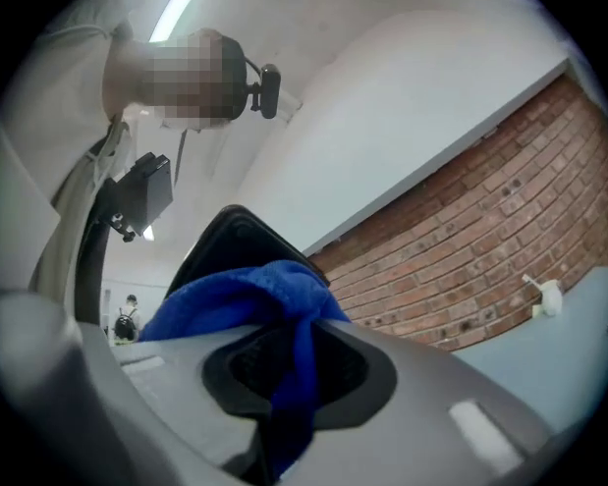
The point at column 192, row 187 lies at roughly 186.3 centimeters from the camera.
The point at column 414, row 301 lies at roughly 50.5 centimeters from the camera.
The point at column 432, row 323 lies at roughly 43.0 centimeters from the camera.
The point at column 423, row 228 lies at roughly 51.8 centimeters from the camera.
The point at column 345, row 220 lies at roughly 65.5 centimeters from the camera.
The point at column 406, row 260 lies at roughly 55.8 centimeters from the camera.
